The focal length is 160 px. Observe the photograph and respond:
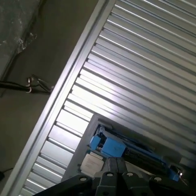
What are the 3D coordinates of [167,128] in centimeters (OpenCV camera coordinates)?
(15.4, 6.7, 34.9)

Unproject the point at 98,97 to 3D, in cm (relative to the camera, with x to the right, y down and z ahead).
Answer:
(0.1, -0.1, 36.1)

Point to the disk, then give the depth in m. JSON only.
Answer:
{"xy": [134, 154], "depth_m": 0.201}

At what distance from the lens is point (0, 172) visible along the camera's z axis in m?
1.22

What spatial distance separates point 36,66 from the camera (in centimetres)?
123.4

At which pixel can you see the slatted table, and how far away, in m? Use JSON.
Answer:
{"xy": [157, 73], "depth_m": 0.357}

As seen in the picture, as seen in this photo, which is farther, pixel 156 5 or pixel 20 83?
pixel 20 83

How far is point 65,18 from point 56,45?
223 millimetres

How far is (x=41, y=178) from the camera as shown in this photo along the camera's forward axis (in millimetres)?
358

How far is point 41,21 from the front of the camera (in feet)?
4.13

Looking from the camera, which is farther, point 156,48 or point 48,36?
point 48,36

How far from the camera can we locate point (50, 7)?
1267 mm

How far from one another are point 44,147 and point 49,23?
1155 millimetres

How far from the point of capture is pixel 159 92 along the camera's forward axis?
354 mm

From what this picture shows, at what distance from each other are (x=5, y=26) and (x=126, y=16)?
1.03 m

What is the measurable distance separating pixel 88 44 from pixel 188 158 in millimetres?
341

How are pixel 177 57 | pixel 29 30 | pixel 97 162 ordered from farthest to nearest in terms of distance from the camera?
pixel 29 30, pixel 177 57, pixel 97 162

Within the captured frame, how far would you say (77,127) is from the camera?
36.0 cm

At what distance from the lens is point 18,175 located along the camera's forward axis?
1.187 ft
